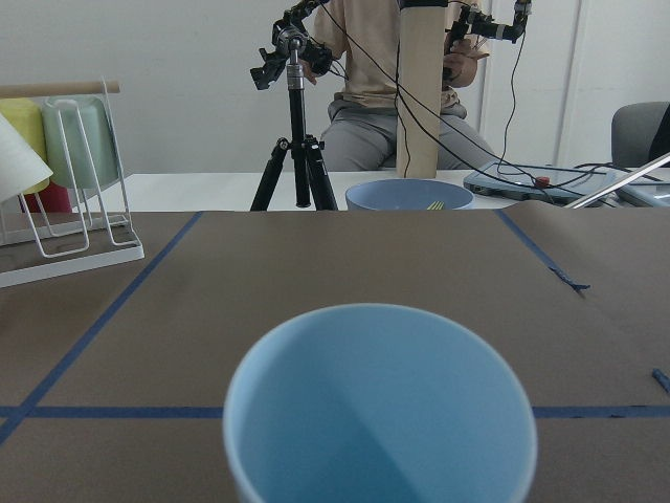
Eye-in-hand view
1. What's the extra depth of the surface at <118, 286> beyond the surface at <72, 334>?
8 cm.
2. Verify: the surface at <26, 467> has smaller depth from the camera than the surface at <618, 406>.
Yes.
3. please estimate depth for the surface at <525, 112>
245 cm.
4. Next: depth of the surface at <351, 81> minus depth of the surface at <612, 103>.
-85 cm.
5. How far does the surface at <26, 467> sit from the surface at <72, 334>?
14 cm.
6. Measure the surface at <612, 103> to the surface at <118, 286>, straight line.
268 cm.
